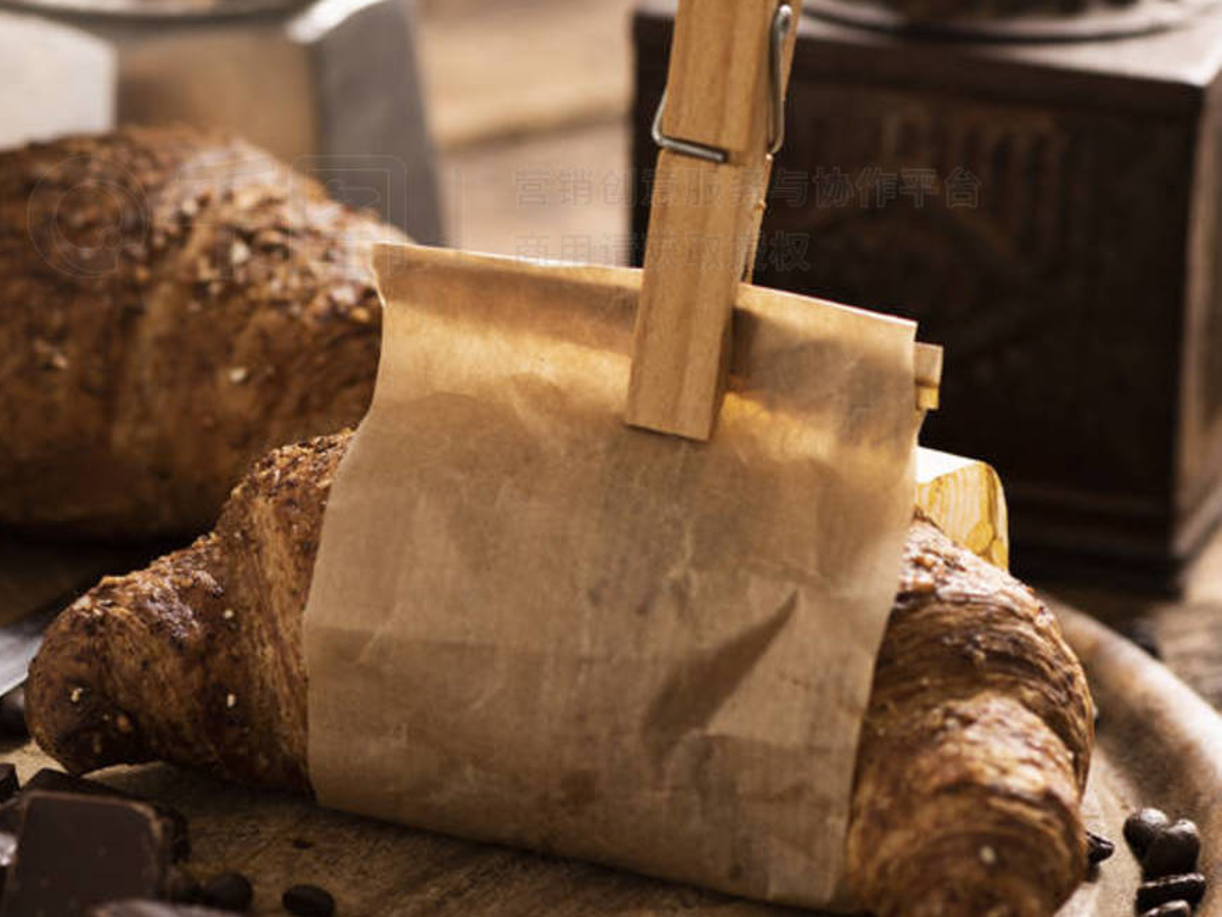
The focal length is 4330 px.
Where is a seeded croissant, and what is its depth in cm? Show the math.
Location: (911, 787)
Edge pixels: (62, 623), (1074, 787)
Size in pixels = √((1074 - 62)² + (787 - 623)²) = 1025 px
True size ≈ 11.8 cm
Distance = focal length × true size / size in pixels = 4330 × 11.8 / 1025 = 49.8 cm
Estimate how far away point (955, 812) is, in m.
0.476
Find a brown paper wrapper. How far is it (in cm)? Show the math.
Location: (609, 576)
Edge pixels: (377, 261), (840, 905)
Size in pixels = √((840 - 377)² + (905 - 261)²) = 793 px
True size ≈ 9.2 cm
Distance = focal length × true size / size in pixels = 4330 × 9.2 / 793 = 50.2 cm
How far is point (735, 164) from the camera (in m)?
0.492
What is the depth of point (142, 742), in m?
0.524
